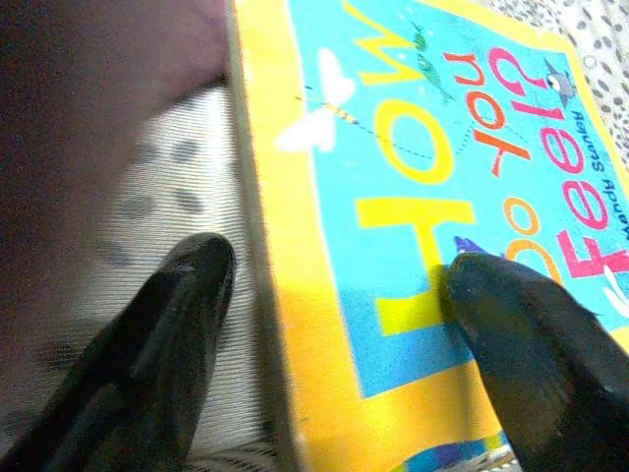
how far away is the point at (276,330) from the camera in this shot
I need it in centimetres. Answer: Estimated at 9.0cm.
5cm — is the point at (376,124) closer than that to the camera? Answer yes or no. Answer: no
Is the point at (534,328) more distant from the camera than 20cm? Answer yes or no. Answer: no
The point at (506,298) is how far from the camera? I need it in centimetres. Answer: 7.7cm from the camera.
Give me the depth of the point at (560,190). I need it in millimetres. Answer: Looks like 157mm.
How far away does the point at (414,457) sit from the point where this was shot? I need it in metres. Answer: Maybe 0.091m.
